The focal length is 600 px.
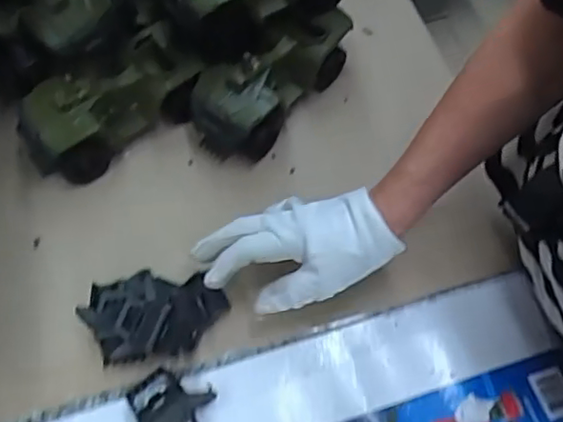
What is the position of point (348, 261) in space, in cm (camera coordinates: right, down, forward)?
(5.1, 3.8, 45.7)

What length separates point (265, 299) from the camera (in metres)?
0.474

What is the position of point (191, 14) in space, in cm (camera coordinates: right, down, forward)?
(-7.9, -17.4, 51.9)

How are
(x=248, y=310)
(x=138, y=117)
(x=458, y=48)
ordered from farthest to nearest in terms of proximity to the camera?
(x=458, y=48), (x=138, y=117), (x=248, y=310)

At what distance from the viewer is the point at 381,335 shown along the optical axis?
0.508 m

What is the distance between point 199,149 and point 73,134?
0.397 feet

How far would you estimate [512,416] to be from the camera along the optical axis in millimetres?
476

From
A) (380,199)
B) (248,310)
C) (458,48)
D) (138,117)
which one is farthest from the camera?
(458,48)

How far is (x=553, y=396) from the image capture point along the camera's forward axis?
48.3cm

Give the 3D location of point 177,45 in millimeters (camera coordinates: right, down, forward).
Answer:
(-97, -154, 547)

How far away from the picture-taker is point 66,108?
52.2cm

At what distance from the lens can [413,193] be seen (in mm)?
446

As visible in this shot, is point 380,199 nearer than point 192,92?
Yes

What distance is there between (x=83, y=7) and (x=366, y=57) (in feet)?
2.274

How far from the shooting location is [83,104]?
0.528 meters

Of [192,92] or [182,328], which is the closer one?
[182,328]

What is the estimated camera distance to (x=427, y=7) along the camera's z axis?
1.516m

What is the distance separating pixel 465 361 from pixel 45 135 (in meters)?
0.400

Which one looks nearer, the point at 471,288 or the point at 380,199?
the point at 380,199

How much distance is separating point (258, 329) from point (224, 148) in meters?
0.168

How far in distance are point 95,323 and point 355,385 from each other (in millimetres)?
213

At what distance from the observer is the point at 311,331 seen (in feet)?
1.675

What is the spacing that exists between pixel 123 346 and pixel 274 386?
0.123 m
